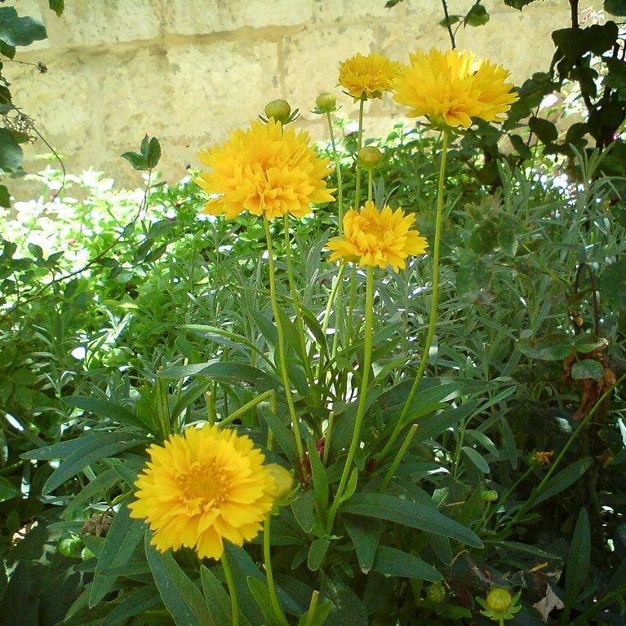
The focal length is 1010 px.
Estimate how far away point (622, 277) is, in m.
0.613
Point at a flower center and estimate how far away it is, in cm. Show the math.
Position in the image: (203, 485)
Edge pixels: (180, 487), (227, 482)
Size in the image = sqrt((227 - 180)^2 + (487 - 482)^2) = 47 px
True size: about 1.8 cm
Depth = focal length * true size / size in the image = 1010 * 1.8 / 47 = 38.7 cm
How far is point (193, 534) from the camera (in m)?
0.382
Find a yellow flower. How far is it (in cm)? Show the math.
Position in the image: (204, 491)
Edge pixels: (130, 512), (271, 473)
Size in the image = sqrt((271 - 130)^2 + (512 - 473)^2) = 146 px
True size: about 5.5 cm
Depth = focal length * true size / size in the image = 1010 * 5.5 / 146 = 38.0 cm
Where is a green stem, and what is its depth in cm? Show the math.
Position in the image: (432, 297)
Edge pixels: (381, 458), (447, 130)
Size in the image = sqrt((447 - 381)^2 + (458 - 130)^2) = 335 px
True size: about 15.6 cm
Depth = focal length * true size / size in the image = 1010 * 15.6 / 335 = 47.0 cm
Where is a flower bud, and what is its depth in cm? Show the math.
Position in the image: (280, 480)
Edge pixels: (275, 463), (284, 496)
Size in the image = sqrt((284 - 275)^2 + (496 - 463)^2) = 34 px
True size: about 1.4 cm
Depth = focal length * true size / size in the image = 1010 * 1.4 / 34 = 41.6 cm
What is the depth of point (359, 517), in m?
0.520
